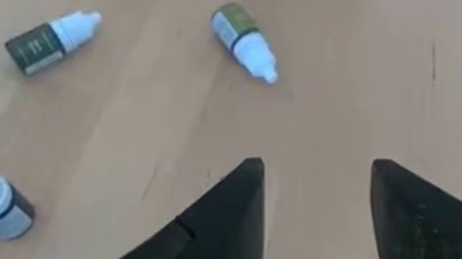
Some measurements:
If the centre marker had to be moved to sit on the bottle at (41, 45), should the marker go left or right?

Left

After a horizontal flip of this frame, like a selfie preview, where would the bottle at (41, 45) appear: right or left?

Right

